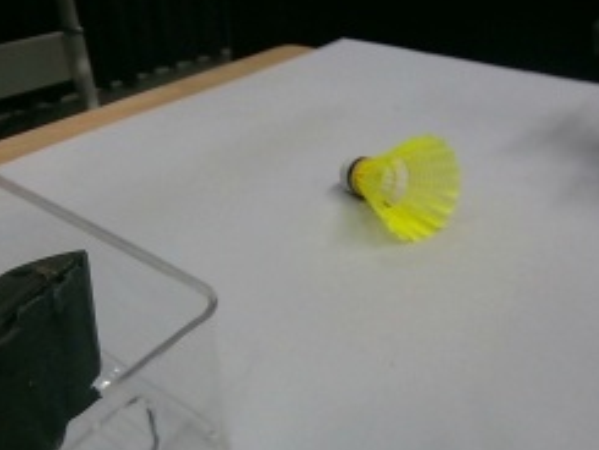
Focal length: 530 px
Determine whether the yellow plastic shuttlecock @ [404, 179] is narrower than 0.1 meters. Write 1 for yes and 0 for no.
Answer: 1
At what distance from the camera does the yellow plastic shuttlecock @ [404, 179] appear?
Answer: 346 millimeters
